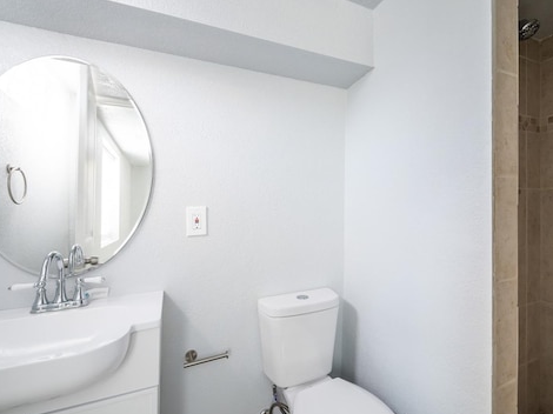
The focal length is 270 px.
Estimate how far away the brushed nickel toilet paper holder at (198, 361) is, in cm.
126.3
